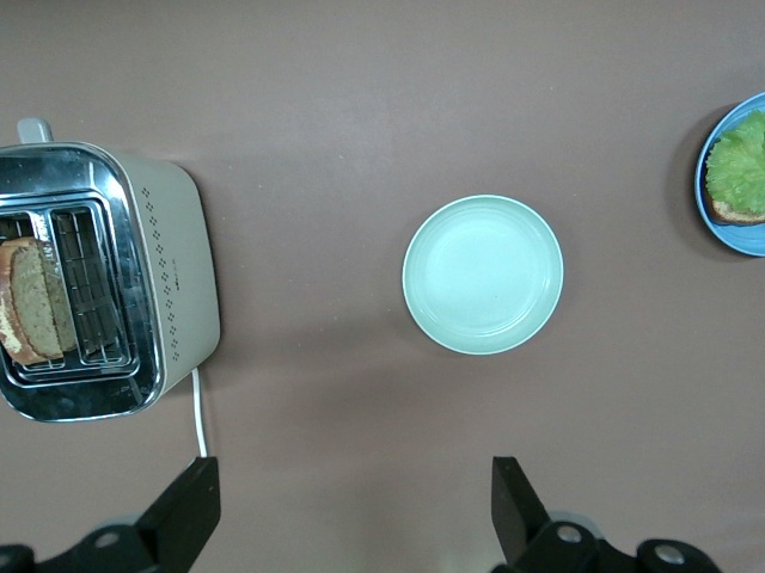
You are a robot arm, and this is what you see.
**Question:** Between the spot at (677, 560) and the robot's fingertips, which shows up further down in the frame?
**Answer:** The spot at (677, 560)

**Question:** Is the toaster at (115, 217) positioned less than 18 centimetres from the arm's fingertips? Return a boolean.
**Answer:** False

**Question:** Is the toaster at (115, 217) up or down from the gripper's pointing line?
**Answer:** Up

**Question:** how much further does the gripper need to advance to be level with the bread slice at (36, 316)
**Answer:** Around 0.220 metres

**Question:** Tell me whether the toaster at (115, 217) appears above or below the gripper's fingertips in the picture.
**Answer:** Above

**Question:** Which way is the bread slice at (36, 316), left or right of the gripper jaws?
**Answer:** Left

